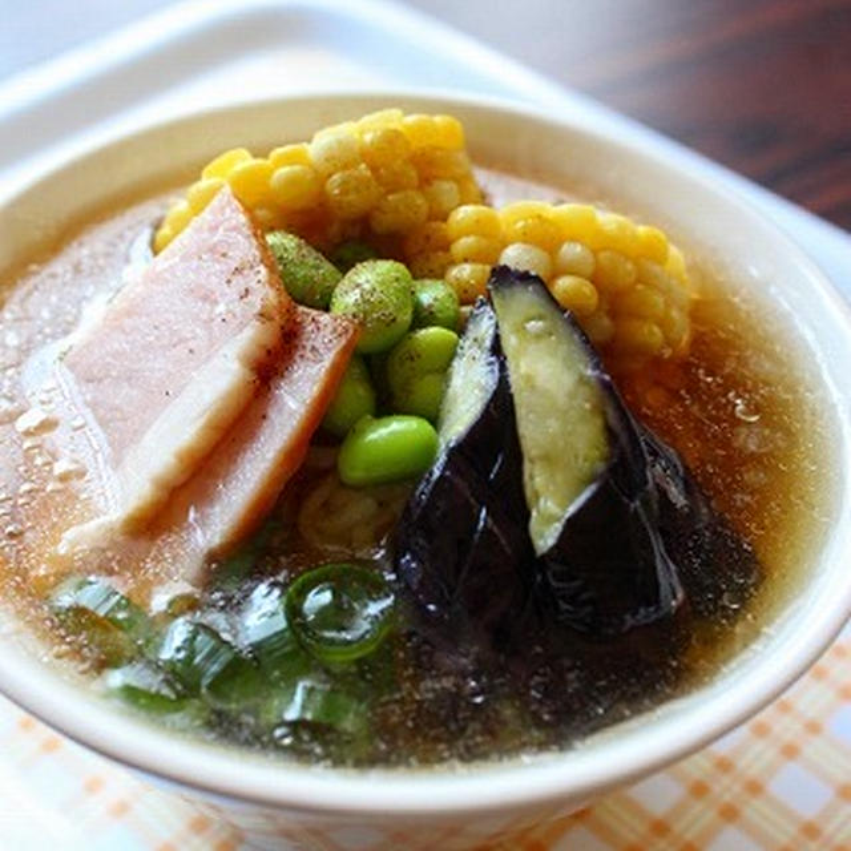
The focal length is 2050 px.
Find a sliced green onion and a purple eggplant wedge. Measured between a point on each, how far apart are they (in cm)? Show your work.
Sliced green onion: pixel (339, 610), depth ≈ 28.8 cm
Purple eggplant wedge: pixel (601, 480), depth ≈ 27.5 cm
Offset across the image ≈ 4.0 cm
Depth offset = 28.8 − 27.5 = 1.3 cm
Distance = √(offset across the image² + depth offset²) = √(4.0² + 1.3²) = 4.2 cm
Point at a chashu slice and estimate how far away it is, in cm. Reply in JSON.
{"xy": [176, 362], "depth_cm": 30.9}
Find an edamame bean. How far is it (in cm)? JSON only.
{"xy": [386, 450], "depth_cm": 29.2}
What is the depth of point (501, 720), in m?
0.280
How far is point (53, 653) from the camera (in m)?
0.283
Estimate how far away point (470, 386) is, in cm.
29.5
